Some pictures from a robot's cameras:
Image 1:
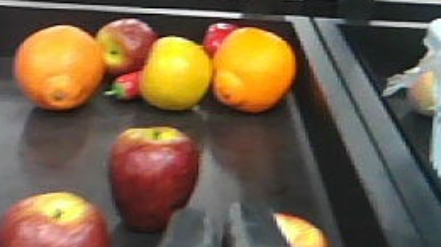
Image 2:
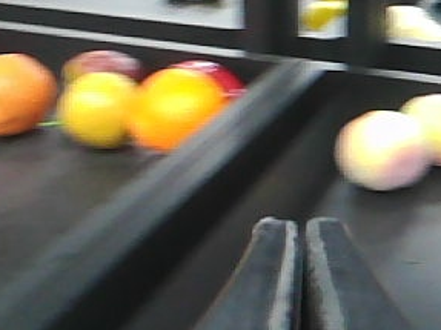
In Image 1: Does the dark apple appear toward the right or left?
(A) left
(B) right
A

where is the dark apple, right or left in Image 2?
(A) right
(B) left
B

